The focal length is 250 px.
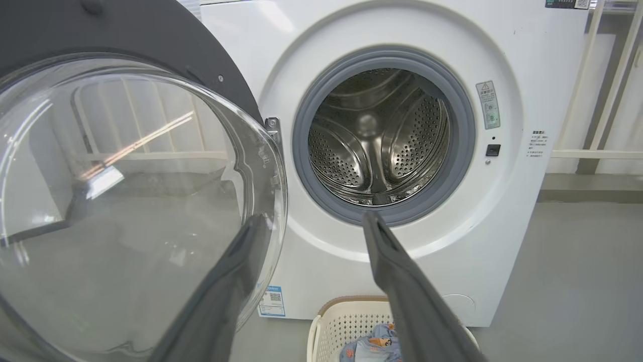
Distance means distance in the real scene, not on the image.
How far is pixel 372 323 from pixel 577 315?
1.790ft

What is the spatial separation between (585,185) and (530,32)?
1334 millimetres

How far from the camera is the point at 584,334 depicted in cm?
54.8

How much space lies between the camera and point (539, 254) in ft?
2.691

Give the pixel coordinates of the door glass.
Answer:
[124,201]

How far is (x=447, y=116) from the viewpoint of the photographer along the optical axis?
0.434 meters

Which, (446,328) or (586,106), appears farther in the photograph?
(586,106)

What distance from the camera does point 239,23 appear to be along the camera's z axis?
1.232 feet

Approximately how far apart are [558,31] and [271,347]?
2.587 ft

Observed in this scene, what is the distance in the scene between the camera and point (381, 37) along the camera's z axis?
374 millimetres

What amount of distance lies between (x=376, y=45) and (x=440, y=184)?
0.887 ft

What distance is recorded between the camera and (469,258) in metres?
0.494

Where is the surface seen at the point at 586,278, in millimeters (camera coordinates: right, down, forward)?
(805, 302, 706)

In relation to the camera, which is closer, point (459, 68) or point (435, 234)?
point (459, 68)

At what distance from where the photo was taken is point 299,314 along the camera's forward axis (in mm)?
600

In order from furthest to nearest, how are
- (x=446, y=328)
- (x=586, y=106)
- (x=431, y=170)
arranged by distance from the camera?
1. (x=586, y=106)
2. (x=431, y=170)
3. (x=446, y=328)

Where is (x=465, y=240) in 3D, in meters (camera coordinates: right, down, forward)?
(0.283, 0.122, 0.479)

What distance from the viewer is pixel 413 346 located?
66 millimetres
